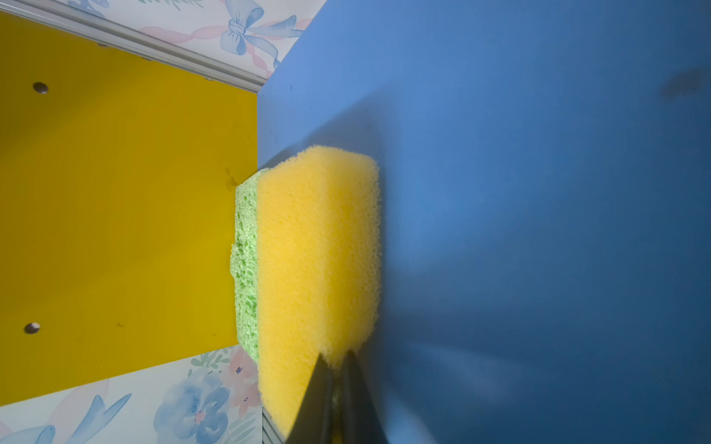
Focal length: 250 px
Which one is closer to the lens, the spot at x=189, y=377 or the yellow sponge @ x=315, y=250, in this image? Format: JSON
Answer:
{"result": "yellow sponge @ x=315, y=250"}
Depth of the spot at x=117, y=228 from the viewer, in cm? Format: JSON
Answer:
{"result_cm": 16.1}
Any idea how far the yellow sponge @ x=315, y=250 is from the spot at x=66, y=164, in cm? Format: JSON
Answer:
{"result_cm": 17.2}
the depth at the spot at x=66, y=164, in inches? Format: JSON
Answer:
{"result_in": 5.9}
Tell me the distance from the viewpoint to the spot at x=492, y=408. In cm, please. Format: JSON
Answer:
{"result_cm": 6.5}
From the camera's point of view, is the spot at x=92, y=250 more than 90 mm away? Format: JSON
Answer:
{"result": true}
